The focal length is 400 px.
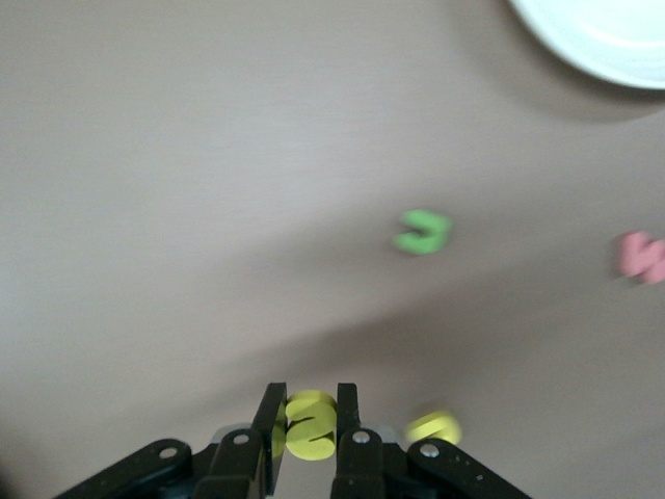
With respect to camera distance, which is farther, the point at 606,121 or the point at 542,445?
the point at 542,445

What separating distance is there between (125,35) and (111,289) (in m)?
0.150

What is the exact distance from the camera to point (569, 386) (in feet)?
0.833

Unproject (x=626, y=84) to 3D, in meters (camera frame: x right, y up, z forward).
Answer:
(0.165, 0.096, 0.227)

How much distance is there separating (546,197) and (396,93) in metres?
0.107

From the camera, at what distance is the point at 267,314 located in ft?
0.821

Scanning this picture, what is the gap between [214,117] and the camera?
0.767 ft

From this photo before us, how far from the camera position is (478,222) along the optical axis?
240mm

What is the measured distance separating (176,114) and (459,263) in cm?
19.0

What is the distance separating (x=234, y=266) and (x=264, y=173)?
0.195 feet

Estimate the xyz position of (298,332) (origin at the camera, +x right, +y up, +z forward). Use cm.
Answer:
(-2.3, -4.9, 25.2)

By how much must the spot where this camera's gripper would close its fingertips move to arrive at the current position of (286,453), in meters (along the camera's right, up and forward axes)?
(-0.022, -0.069, 0.099)

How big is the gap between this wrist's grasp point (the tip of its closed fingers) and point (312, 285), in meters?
0.093

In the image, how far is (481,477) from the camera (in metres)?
0.098

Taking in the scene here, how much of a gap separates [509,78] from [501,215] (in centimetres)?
7.8

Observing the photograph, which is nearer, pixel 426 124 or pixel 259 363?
pixel 426 124

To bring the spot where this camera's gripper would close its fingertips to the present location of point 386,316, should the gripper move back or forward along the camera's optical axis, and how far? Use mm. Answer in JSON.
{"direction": "forward", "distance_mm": 85}

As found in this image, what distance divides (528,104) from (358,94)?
0.320 ft

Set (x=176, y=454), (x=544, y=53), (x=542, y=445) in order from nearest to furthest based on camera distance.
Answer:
(x=176, y=454) → (x=544, y=53) → (x=542, y=445)

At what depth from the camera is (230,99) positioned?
0.762ft

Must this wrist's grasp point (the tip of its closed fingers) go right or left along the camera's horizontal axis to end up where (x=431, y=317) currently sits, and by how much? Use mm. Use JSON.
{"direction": "right", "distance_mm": 70}

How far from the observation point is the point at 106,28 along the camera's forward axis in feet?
0.749

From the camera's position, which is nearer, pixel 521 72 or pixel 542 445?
pixel 521 72

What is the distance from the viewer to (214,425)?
0.860 feet

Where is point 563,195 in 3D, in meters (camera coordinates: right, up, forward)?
(0.135, 0.034, 0.237)

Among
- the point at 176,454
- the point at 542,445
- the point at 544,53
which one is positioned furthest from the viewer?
the point at 542,445

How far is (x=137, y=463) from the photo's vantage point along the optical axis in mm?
104
